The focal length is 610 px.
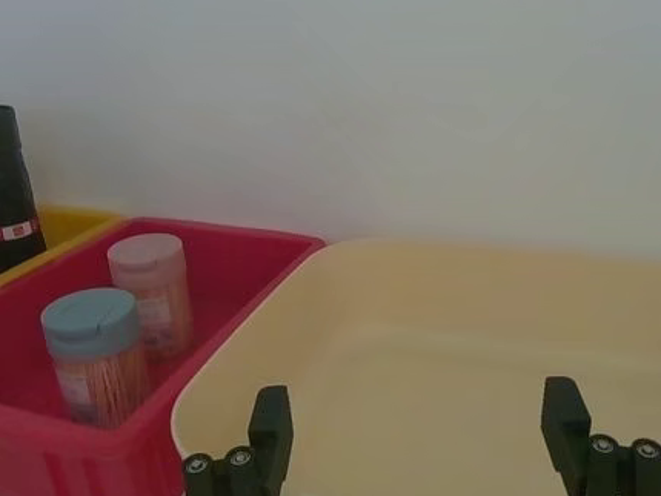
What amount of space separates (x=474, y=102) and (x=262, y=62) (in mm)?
154

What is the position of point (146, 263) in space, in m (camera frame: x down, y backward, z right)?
(0.010, -0.412, -0.120)

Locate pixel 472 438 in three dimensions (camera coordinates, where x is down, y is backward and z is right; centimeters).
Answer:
(11.4, -35.0, 8.5)

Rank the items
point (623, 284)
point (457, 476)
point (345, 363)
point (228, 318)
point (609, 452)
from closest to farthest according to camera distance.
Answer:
point (609, 452) < point (457, 476) < point (623, 284) < point (345, 363) < point (228, 318)

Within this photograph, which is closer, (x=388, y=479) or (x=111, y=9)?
(x=388, y=479)

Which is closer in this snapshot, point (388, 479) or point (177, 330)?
point (388, 479)

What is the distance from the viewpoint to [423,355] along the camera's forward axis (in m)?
0.43

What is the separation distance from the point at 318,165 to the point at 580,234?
0.634 feet

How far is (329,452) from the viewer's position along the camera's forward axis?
35.4cm

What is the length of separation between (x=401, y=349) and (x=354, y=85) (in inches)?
7.52

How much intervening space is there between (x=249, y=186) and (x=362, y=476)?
245 millimetres

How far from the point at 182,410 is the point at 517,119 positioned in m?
0.27

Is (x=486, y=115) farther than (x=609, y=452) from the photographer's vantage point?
Yes

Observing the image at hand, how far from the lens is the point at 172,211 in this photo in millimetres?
523

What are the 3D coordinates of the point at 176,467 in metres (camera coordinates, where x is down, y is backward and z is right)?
(0.110, -0.306, -0.076)

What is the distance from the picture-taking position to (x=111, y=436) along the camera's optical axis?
272 millimetres

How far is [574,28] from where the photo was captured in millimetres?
353

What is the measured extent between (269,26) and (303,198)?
125 millimetres

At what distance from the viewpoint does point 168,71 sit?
1.546 ft

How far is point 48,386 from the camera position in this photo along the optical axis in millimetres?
422

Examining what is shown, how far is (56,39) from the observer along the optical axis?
49.7cm

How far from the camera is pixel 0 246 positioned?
492 mm

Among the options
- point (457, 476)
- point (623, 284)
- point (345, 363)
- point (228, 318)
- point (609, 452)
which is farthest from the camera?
point (228, 318)
